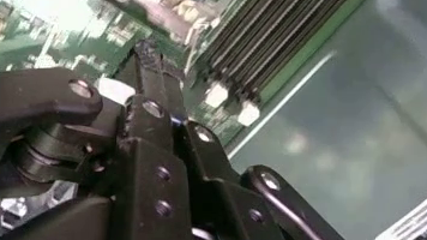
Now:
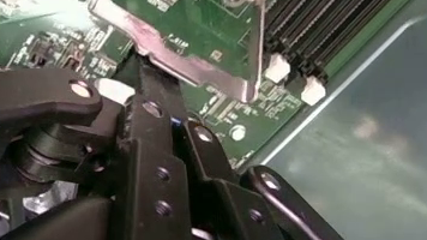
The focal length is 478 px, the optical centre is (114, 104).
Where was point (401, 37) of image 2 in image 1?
[321, 68]
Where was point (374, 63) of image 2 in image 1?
[301, 89]
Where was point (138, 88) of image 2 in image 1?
on the gripper
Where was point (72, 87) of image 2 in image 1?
on the gripper
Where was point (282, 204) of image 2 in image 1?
on the gripper
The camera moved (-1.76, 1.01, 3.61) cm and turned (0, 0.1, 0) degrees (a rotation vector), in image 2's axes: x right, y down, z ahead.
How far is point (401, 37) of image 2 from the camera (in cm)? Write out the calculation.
Match in image 1: (321, 68)
Lens distortion: small
With the camera's turn undone = (321, 68) rotated by (0, -0.1, 0) degrees = (320, 68)
Shift in x = 320 - 401 = -81 px
Pixels from centre = 320 - 114 = 206 px
Depth = (focal length * move right - pixels from centre * move ahead) / shift = (478 * (-1.76) - 206 * 3.61) / (-81) = (-841.28 - 743.66) / (-81) = -1584.94 / (-81) = 19.6 cm
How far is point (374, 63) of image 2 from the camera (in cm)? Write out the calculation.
Match in image 1: (301, 89)
Lens distortion: small
With the camera's turn undone = (301, 89) rotated by (0, -0.1, 0) degrees = (300, 89)
Shift in x = 300 - 374 = -74 px
Pixels from centre = 300 - 114 = 186 px
Depth = (focal length * move right - pixels from centre * move ahead) / shift = (478 * (-1.76) - 186 * 3.61) / (-74) = (-841.28 - 671.46) / (-74) = -1512.74 / (-74) = 20.4 cm
